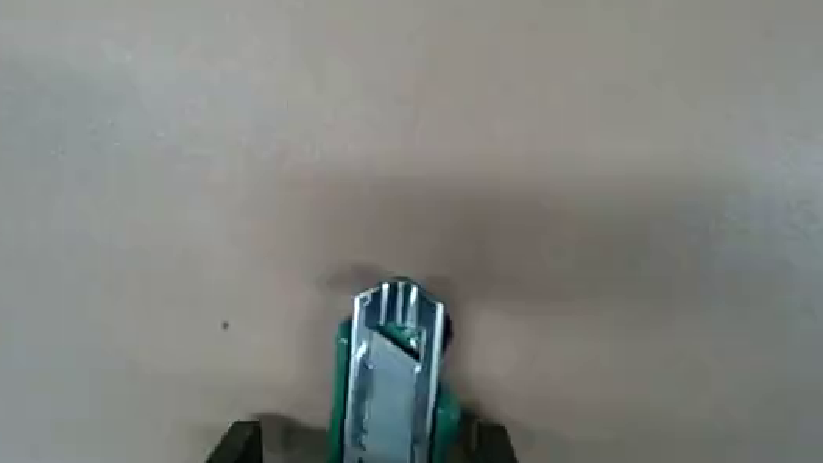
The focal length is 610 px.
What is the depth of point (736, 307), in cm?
14.8
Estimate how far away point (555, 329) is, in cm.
15.1
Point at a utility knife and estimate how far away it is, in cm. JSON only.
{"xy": [387, 457], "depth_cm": 14.1}
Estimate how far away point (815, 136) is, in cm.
14.2
